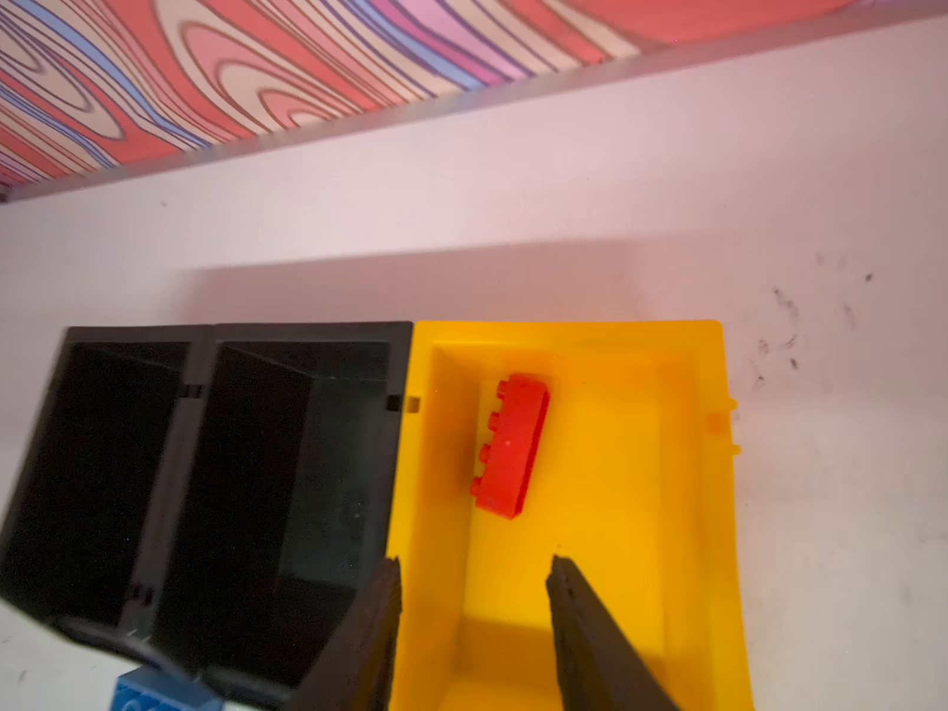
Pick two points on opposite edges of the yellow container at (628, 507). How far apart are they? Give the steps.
Physical span ≈ 11.9 cm
Opposite edges: (391, 517), (733, 516)
Span in pixels = √((733 − 391)² + (517 − 516)²) = 342 px
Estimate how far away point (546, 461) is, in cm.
21.5
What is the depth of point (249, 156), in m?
0.366
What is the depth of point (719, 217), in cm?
22.9
